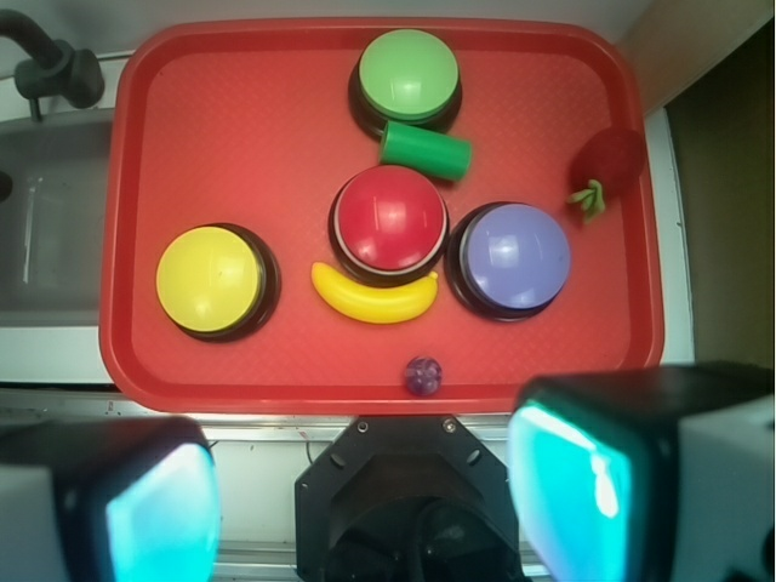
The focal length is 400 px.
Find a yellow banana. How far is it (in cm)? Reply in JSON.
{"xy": [370, 296], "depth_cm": 26.8}
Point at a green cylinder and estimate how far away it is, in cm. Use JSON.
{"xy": [427, 152], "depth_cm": 26.9}
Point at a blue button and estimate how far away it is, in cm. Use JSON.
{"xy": [512, 255], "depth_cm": 25.9}
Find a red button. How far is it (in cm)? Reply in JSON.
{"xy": [391, 221], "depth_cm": 25.9}
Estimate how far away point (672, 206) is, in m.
0.306
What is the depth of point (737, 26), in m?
0.200
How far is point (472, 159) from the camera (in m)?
0.300
